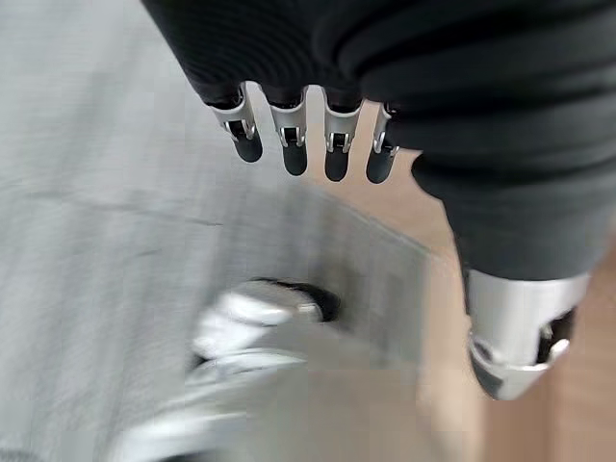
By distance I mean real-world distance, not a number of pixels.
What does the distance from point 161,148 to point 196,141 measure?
64 millimetres

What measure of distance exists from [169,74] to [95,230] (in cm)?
32.5

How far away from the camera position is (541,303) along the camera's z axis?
0.063 meters

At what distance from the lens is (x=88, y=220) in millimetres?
516

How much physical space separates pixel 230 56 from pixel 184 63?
0.61 inches

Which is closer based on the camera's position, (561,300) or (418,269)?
(561,300)

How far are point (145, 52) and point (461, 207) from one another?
2.369 ft

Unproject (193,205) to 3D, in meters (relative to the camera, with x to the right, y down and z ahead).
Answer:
(-0.225, -0.077, 0.557)

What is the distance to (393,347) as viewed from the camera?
2.005ft

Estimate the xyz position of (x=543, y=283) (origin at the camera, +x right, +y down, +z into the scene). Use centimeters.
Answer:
(4.5, 0.7, 5.9)

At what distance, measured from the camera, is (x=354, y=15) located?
0.048m

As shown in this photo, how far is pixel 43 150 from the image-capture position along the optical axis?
504 mm

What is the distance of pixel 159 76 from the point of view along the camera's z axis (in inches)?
22.63

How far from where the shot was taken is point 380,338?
60.6 cm

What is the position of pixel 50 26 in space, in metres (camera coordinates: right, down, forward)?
(-0.485, -0.404, 0.540)

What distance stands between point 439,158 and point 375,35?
0.027 metres

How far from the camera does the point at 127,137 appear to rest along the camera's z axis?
1.787ft

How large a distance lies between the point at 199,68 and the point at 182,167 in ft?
1.796

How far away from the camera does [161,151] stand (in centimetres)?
55.6

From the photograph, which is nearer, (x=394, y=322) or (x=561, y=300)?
(x=561, y=300)

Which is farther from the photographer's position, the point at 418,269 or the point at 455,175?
the point at 418,269
